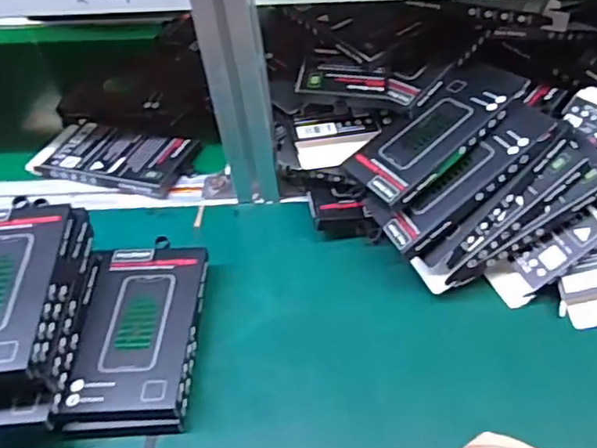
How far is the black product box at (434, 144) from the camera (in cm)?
50.5
